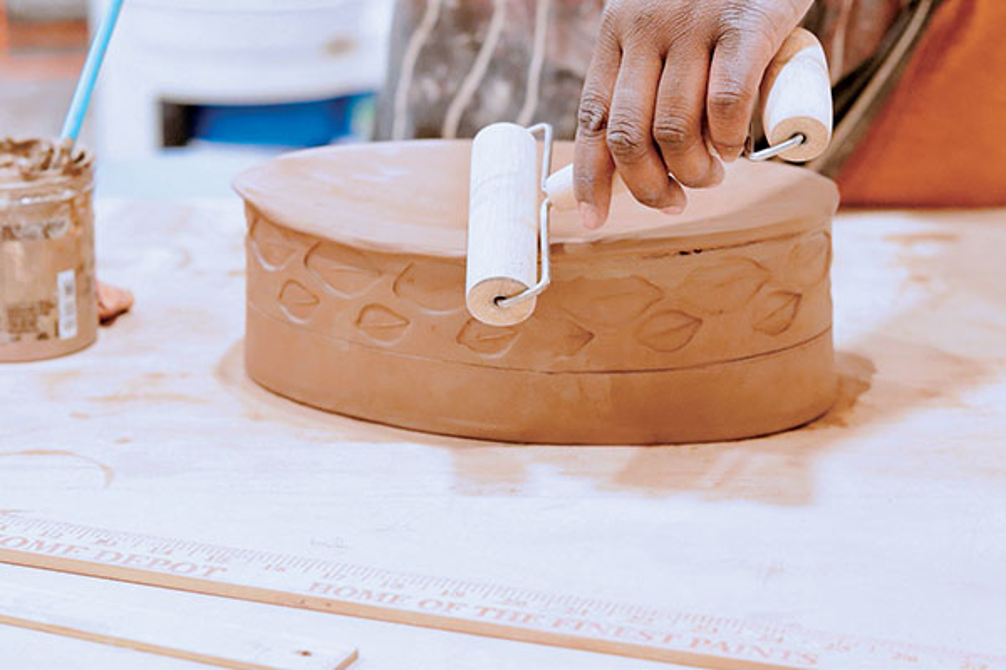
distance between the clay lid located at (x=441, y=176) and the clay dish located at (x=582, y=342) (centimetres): 17.5
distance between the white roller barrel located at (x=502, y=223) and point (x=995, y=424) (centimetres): 28.9
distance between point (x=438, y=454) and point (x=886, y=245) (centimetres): 48.6
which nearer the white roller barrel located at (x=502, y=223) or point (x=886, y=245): white roller barrel located at (x=502, y=223)
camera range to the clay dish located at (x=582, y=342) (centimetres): 94.7
